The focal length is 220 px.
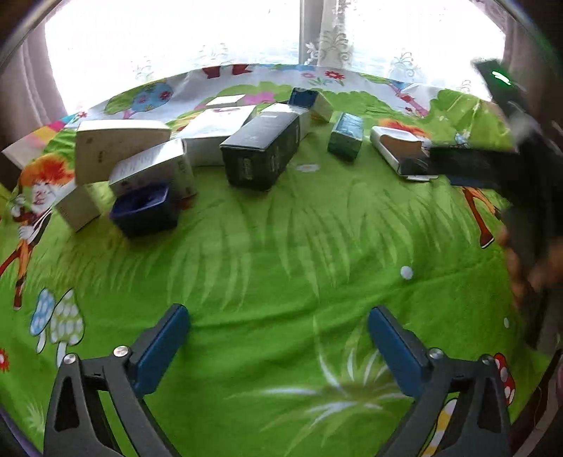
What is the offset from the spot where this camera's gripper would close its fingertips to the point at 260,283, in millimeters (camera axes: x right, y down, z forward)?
(-10, -10, -4)

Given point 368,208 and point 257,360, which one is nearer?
point 257,360

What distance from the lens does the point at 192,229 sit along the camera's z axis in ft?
0.499

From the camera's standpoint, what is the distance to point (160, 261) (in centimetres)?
13.6

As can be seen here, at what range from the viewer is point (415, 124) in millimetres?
296

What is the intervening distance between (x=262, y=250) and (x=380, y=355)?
0.319ft

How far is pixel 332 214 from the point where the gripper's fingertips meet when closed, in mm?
75

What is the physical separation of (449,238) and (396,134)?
13.5 cm

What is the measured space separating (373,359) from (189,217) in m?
0.159

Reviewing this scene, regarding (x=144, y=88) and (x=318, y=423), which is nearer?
(x=318, y=423)

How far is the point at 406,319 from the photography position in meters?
0.109

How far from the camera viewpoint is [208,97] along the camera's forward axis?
1.123 ft

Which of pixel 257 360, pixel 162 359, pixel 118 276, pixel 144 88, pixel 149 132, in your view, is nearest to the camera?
pixel 162 359

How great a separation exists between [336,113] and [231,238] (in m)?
0.274

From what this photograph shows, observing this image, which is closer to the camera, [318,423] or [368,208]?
[318,423]

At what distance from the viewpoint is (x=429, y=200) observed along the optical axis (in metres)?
0.173

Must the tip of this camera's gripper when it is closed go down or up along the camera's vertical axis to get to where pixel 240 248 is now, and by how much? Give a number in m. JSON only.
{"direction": "up", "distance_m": 0.030}

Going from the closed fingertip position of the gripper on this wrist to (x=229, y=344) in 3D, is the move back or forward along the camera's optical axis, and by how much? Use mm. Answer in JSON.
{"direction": "back", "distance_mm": 25}

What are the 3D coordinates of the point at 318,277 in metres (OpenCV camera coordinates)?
(0.025, 0.021, 0.128)

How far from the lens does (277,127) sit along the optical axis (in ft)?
0.541

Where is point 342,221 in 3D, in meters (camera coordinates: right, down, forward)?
(0.048, -0.015, 0.154)

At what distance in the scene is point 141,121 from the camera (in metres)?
0.166

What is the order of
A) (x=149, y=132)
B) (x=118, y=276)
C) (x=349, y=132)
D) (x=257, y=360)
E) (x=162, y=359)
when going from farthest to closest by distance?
(x=349, y=132), (x=149, y=132), (x=118, y=276), (x=257, y=360), (x=162, y=359)

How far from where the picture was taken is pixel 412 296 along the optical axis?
0.117 meters

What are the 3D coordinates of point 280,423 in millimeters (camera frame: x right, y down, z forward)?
(2, 90, 80)

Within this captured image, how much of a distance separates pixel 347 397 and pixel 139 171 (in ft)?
0.654

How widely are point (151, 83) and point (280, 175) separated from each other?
436 millimetres
